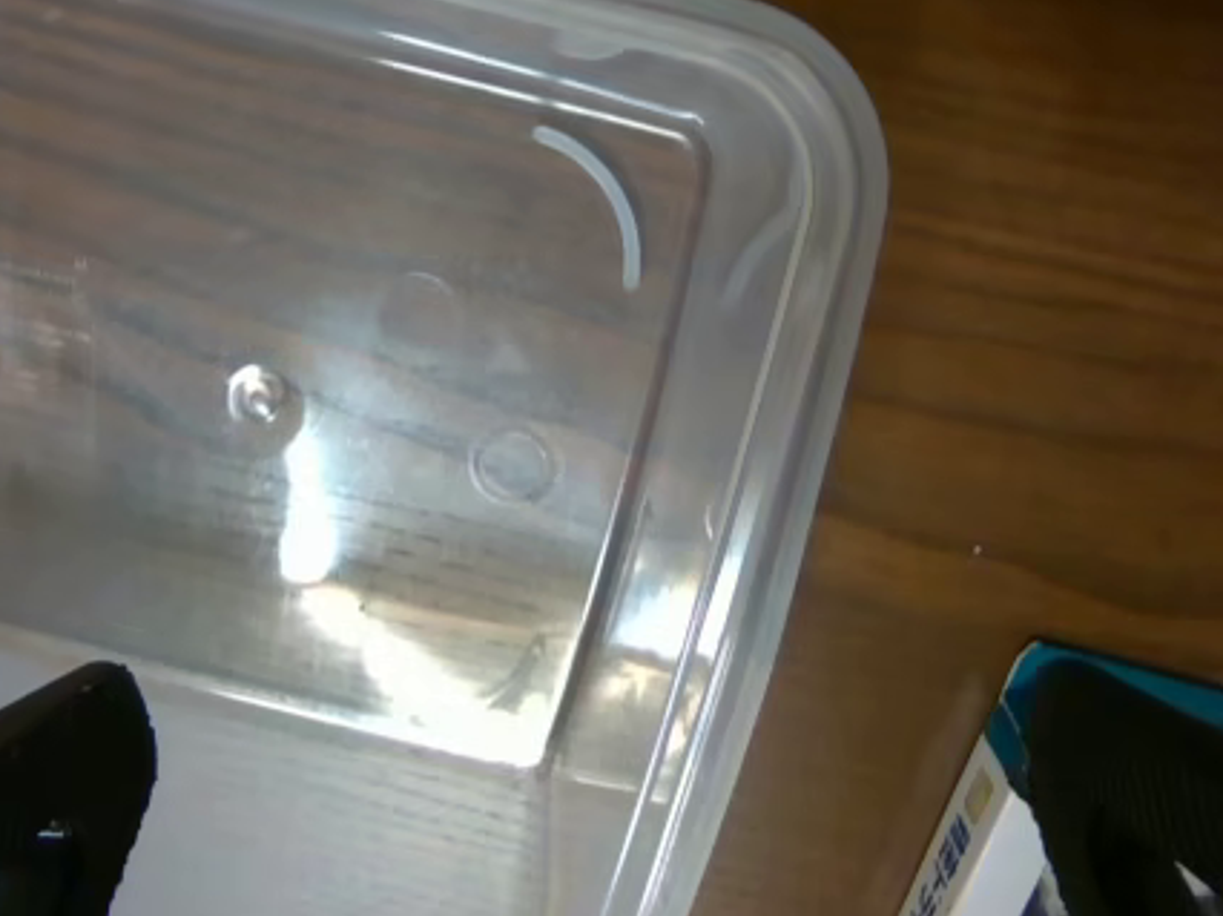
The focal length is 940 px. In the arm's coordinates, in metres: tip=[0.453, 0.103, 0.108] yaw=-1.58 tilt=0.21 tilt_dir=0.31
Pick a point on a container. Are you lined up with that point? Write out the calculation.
Container: at (268, 231)
Spot straight below the gripper: (605, 433)
Offset right in the image ~ -0.074 m
Offset up in the image ~ 0.044 m
Image right, in the arm's axes = (cos(yaw), sin(yaw)) = (cos(-1.58), sin(-1.58)) = (-0.009, -1.000)
Image up, in the arm's axes = (-sin(yaw), cos(yaw)) = (1.000, -0.009)
Move = offset right * image right + offset up * image up = -0.074 * (-0.009, -1.000) + 0.044 * (1.000, -0.009) = (0.045, 0.074) m
Target = tip + move = (0.453, 0.103) + (0.045, 0.074) = (0.498, 0.177) m
Length of the move = sqrt(0.045**2 + 0.074**2) = 0.087 m
Lined up (within 0.02 m)? 0.087 >= 0.02, so no
